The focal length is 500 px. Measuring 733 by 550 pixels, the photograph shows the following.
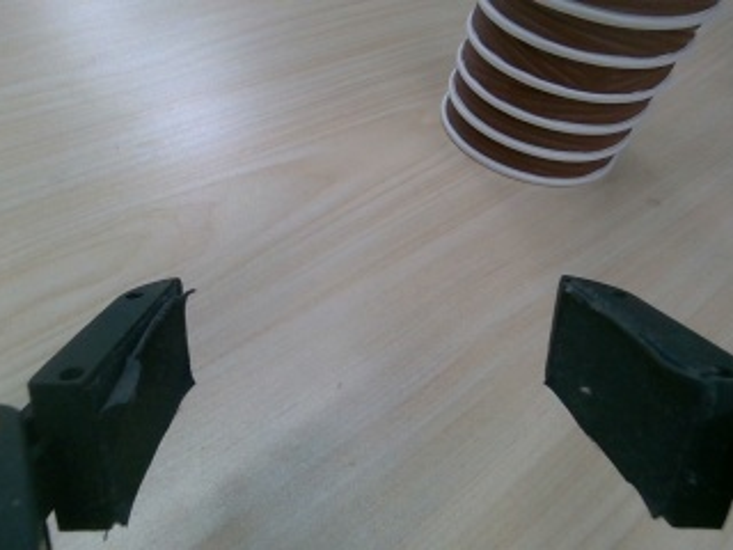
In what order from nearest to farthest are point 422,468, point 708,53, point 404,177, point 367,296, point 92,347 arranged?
point 92,347, point 422,468, point 367,296, point 404,177, point 708,53

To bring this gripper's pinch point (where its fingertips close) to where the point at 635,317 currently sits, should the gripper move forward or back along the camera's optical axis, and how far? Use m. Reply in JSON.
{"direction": "back", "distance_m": 0.029}

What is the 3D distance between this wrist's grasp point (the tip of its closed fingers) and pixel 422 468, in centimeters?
6.1

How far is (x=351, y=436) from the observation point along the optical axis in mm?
149

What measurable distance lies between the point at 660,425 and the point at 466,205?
0.499 ft

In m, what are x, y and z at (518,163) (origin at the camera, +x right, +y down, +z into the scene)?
(0.067, -0.050, 0.229)

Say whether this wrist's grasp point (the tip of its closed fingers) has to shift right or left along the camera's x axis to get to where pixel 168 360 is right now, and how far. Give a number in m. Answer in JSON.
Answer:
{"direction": "left", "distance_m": 0.034}

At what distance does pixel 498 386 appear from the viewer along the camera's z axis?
6.57 inches

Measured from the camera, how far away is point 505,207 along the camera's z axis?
221mm

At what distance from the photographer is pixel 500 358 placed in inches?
6.84

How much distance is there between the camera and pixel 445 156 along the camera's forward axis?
23.7cm

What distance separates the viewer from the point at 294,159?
22.1 centimetres

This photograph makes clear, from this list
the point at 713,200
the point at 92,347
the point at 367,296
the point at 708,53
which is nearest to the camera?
the point at 92,347

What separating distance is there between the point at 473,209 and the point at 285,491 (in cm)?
13.7

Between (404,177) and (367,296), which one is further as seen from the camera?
(404,177)

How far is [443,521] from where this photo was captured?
0.454ft

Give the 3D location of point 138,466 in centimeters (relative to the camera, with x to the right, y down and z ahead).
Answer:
(-3.5, 2.9, 7.2)

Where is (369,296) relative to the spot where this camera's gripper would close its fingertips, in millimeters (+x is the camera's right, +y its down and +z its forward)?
(2, 0, 67)

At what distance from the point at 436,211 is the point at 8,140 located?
18.8 cm

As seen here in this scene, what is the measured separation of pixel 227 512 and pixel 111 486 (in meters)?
0.075

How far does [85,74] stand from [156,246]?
0.126 meters

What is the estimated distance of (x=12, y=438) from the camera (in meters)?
0.055

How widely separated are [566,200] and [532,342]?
0.269 ft

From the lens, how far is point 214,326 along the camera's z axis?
164 millimetres

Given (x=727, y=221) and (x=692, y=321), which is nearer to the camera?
(x=692, y=321)

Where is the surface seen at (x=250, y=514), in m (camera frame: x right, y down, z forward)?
(-0.031, 0.064, 0.131)

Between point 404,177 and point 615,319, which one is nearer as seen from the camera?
point 615,319
